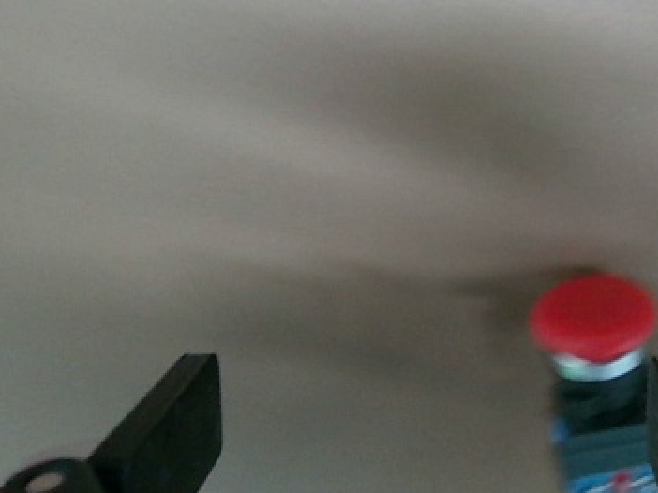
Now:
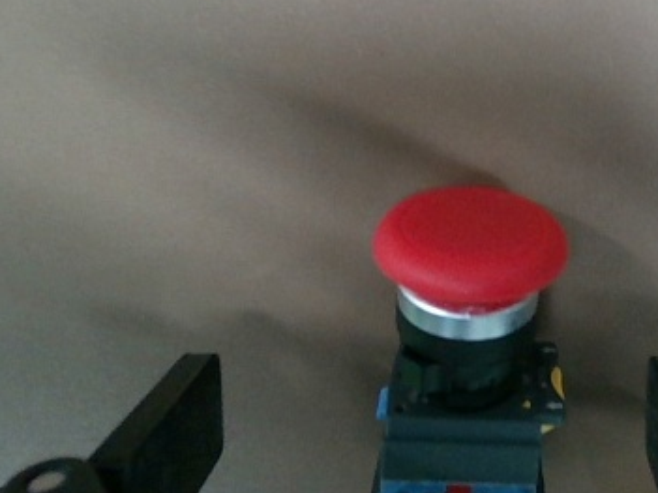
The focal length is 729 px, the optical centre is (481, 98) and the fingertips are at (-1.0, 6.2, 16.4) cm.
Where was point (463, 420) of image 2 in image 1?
[615, 429]
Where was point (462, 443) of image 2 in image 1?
[617, 445]
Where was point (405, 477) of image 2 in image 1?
[586, 474]
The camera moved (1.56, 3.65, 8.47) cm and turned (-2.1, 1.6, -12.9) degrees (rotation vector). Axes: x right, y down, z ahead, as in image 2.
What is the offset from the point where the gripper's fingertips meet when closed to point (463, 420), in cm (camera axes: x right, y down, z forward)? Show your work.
In image 1: (615, 429)
Lens distortion: small
Corrected for the turn = (615, 429) rotated by (2.1, -1.6, 12.9) degrees = (520, 415)
Shift in x = 520 - 463 = 57 px
Pixels from centre = 520 - 481 = 39 px
Depth = (focal length × move right - pixels from centre × move ahead) / shift = (729 × 1.56 - 39 × 8.47) / 57 = (1137.24 - 330.33) / 57 = 806.91 / 57 = 14.2 cm
Right of the camera = (x - centre x) × depth / focal length = (463 - 481) × 14.2 / 729 = -0.4 cm
Down from the camera = (y - centre y) × depth / focal length = (420 - 98) × 14.2 / 729 = 6.3 cm
Offset = (right, down, depth) - fingertips = (-0.4, 6.3, 14.2) - (-1.0, 6.2, 16.4) = (0.6, 0.1, -2.2) cm
Between the fingers? yes
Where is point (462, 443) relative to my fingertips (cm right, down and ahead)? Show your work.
In image 1: (617, 445)
Lens distortion: small
Corrected for the turn = (617, 445) rotated by (2.1, -1.6, 12.9) degrees = (518, 431)
Shift in x = 518 - 462 = 56 px
Pixels from centre = 518 - 481 = 37 px
Depth = (focal length × move right - pixels from centre × move ahead) / shift = (729 × 1.56 - 37 × 8.47) / 56 = (1137.24 - 313.39) / 56 = 823.85 / 56 = 14.7 cm
Right of the camera = (x - centre x) × depth / focal length = (462 - 481) × 14.7 / 729 = -0.4 cm
Down from the camera = (y - centre y) × depth / focal length = (443 - 98) × 14.7 / 729 = 7.0 cm
Offset = (right, down, depth) - fingertips = (-0.4, 7.0, 14.7) - (-1.0, 6.2, 16.4) = (0.6, 0.8, -1.7) cm
Between the fingers? yes
